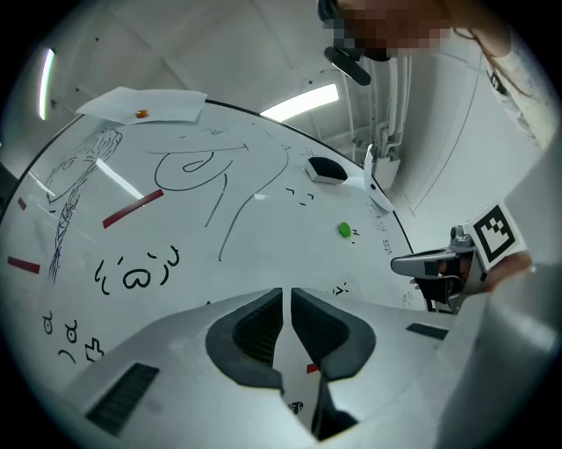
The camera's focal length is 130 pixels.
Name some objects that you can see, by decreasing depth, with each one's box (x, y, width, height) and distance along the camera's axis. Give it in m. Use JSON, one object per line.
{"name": "whiteboard eraser", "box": [305, 157, 43, 27], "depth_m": 0.268}
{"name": "green round magnet", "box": [339, 222, 12, 16], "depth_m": 0.235}

